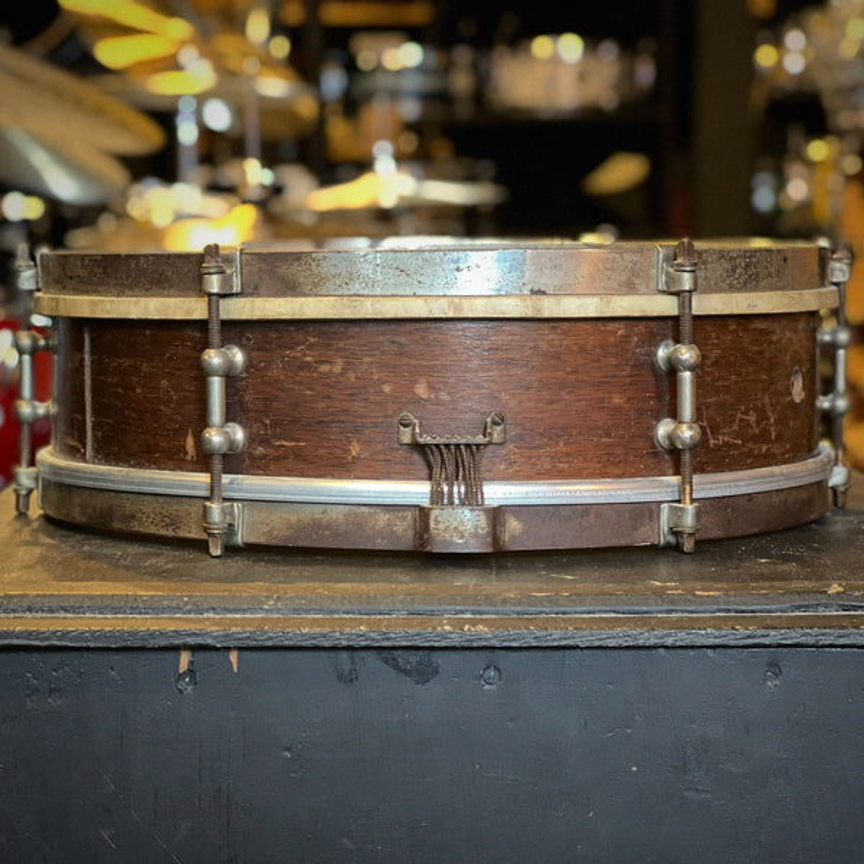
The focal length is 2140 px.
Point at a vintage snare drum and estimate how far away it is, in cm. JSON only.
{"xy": [438, 392], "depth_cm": 98.8}
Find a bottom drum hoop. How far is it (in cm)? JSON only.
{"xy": [424, 522], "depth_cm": 98.1}
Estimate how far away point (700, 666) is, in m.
0.928
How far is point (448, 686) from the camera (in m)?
0.931
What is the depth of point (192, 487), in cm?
101.4
